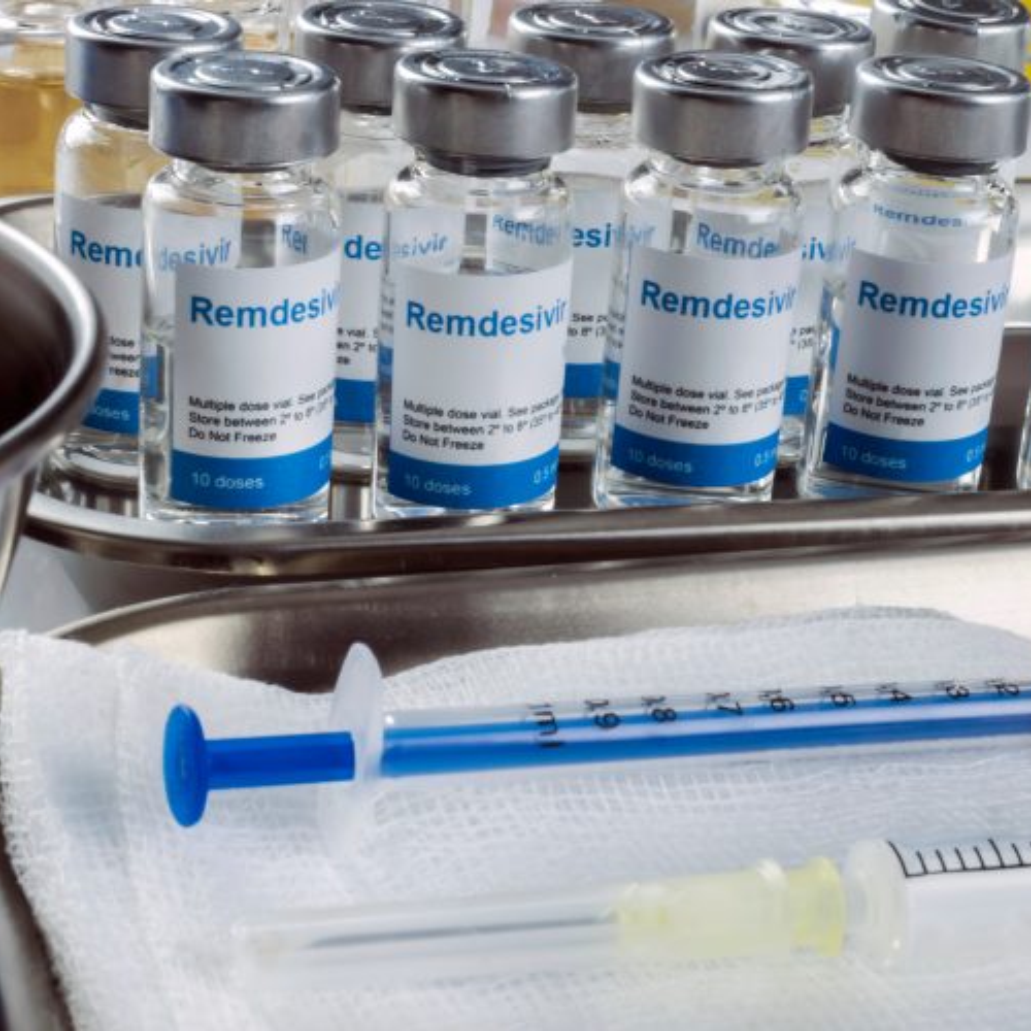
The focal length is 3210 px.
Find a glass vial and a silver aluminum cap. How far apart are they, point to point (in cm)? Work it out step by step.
Glass vial: pixel (240, 289), depth ≈ 34.8 cm
Silver aluminum cap: pixel (246, 110), depth ≈ 34.0 cm
Difference in the image plane ≈ 1.9 cm
Depth difference = 34.8 - 34.0 = 0.8 cm
Straight-line distance = √(difference in the image plane² + depth difference²) = √(1.9² + 0.8²) = 2.1 cm
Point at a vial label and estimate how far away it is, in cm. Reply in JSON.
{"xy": [252, 384], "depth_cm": 35.3}
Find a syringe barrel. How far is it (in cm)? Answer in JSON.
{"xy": [753, 724], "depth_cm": 32.2}
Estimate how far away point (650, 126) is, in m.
0.360
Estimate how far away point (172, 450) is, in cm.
36.2
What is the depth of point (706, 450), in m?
0.372
